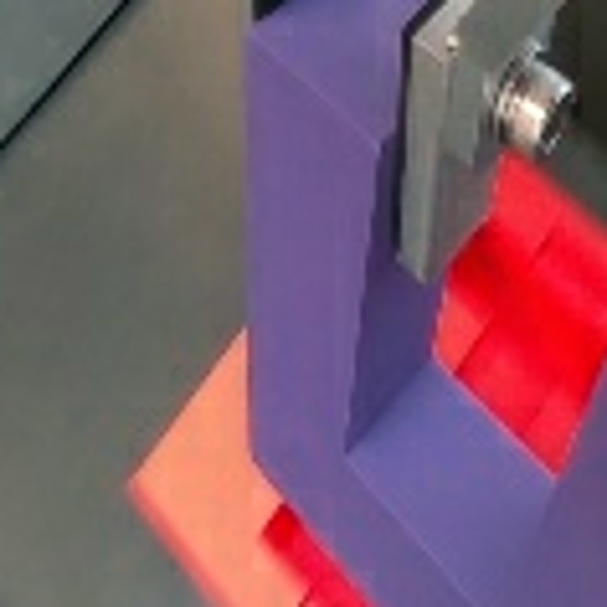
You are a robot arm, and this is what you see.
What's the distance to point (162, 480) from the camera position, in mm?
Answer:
The camera is separated from point (162, 480) by 402 mm.
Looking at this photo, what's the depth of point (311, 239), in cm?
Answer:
Seen from the camera, point (311, 239) lies at a depth of 14.5 cm.
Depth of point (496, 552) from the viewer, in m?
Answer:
The distance between the lens and point (496, 552) is 0.163 m.
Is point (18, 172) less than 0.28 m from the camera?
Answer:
no
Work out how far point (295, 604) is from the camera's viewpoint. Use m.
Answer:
Seen from the camera, point (295, 604) lies at a depth of 0.374 m.
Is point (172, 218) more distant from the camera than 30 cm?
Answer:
yes
